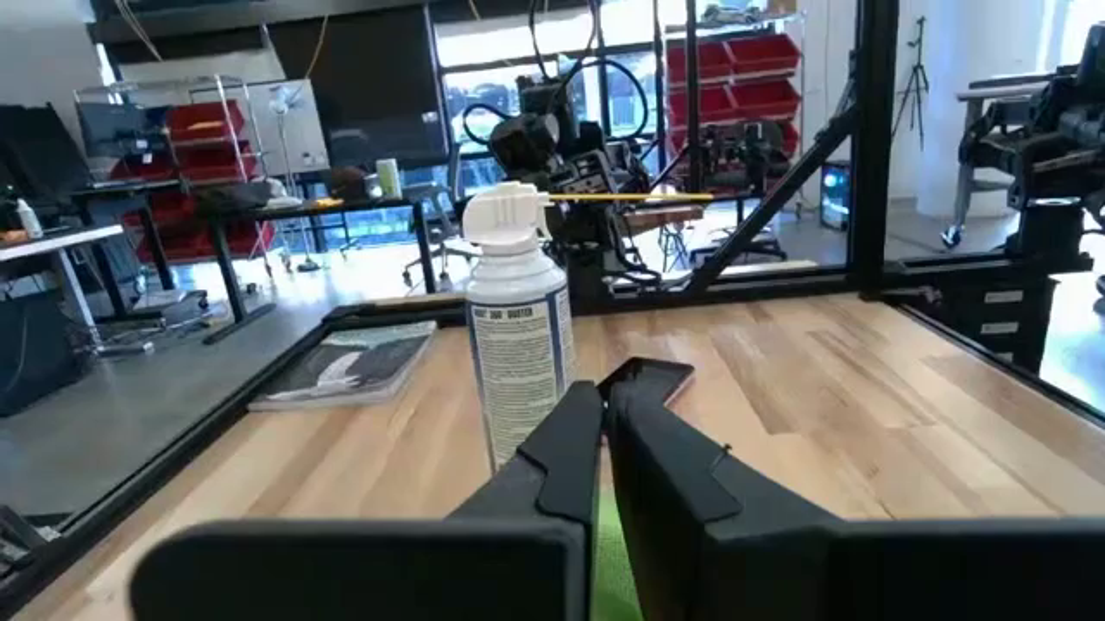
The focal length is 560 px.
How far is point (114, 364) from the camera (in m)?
3.41
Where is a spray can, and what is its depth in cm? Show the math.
Position in the image: (520, 313)
Edge pixels: (470, 329), (571, 317)
Size in pixels = √((571 - 470)² + (329 - 317)²) = 102 px
Actual size ≈ 6.2 cm
Depth = focal length × actual size / size in pixels = 560 × 6.2 / 102 = 34.0 cm
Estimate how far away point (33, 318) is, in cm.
304.4
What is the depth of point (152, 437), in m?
2.43
